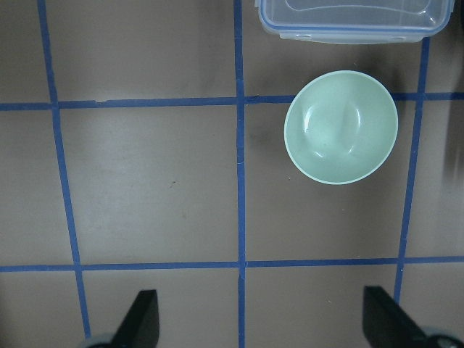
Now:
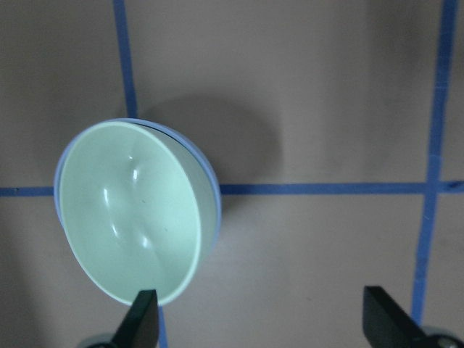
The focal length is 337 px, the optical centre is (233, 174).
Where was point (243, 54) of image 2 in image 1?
[123, 12]
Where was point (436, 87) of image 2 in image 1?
[236, 37]
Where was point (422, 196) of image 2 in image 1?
[235, 105]
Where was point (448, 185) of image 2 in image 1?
[249, 99]
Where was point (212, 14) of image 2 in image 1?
out of view
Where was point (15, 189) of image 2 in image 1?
out of view
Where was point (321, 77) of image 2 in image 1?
[171, 29]
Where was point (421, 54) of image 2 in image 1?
[226, 17]
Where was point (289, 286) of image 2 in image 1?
[160, 173]
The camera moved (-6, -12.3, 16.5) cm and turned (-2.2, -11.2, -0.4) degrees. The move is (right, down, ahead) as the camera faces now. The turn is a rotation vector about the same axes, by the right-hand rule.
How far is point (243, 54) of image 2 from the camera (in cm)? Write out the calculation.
In image 1: (123, 12)
Lens distortion: small
With the camera's turn undone = (123, 12) rotated by (2.2, 11.2, 0.4) degrees = (192, 3)
Disparity in x = 192 − 243 = -51 px
Pixels from centre = 192 − 233 = -41 px
Depth = (focal length × move right − pixels from centre × move ahead) / disparity = (337 × (-6) − (-41) × 16.5) / (-51) = (-2022 − (-676.5)) / (-51) = -1345.5 / (-51) = 26.4 cm
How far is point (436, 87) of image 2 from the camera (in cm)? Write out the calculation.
In image 1: (236, 37)
Lens distortion: small
With the camera's turn undone = (236, 37) rotated by (2.2, 11.2, 0.4) degrees = (305, 19)
Disparity in x = 305 − 436 = -131 px
Pixels from centre = 305 − 233 = 72 px
Depth = (focal length × move right − pixels from centre × move ahead) / disparity = (337 × (-6) − 72 × 16.5) / (-131) = (-2022 − 1188) / (-131) = -3210 / (-131) = 24.5 cm
